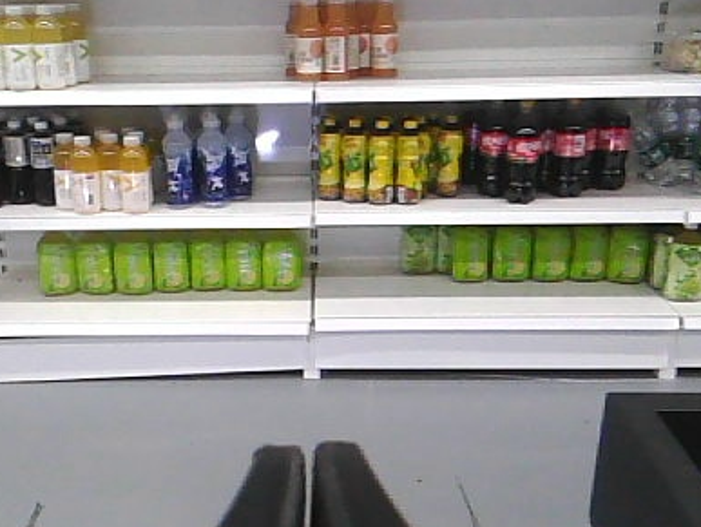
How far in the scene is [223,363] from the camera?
2189mm

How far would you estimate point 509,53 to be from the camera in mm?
2333

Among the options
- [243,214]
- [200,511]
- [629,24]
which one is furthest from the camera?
[629,24]

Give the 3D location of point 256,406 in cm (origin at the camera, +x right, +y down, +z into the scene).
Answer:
(-22.2, 33.6, 207.8)

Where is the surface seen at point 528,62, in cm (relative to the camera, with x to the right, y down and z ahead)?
(45.1, -51.4, 234.3)

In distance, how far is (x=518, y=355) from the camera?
7.247ft

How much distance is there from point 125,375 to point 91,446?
31.0 centimetres

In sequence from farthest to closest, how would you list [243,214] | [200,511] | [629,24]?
[629,24] → [243,214] → [200,511]

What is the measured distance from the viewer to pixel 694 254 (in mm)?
2222

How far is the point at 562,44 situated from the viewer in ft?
7.648

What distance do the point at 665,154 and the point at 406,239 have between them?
2.253ft

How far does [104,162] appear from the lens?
2102 millimetres

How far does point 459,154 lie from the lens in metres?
2.237

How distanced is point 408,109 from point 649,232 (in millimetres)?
684

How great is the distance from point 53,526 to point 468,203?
47.15 inches

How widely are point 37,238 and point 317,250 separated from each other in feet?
2.578

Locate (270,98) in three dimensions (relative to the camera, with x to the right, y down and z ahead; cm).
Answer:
(-18.6, -38.2, 207.9)

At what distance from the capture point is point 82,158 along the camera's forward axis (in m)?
2.092

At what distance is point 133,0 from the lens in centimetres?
225.4

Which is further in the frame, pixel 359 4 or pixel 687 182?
pixel 687 182

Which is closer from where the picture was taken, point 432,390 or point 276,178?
point 432,390

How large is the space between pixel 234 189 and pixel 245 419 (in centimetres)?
57.8
